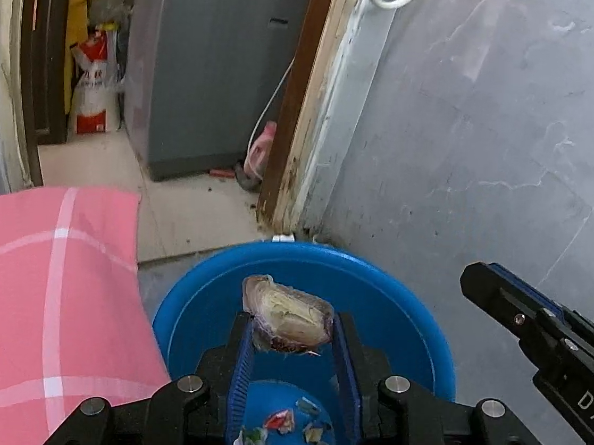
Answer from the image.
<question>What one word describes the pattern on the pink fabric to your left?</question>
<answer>Checked</answer>
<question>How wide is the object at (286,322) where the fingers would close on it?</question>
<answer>~33 millimeters</answer>
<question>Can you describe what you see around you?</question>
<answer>My black gripper is holding a pale, brownish, crumpled item over a round container with a few colourful scraps inside. Some pink fabric is on the left and a worn grey wall is on the right. Behind them, a doorway opens onto a tiled floor with a large grey cabinet-like object and some bags.</answer>
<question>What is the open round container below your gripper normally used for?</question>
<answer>It is normally used for holding things, such as rubbish or water.</answer>
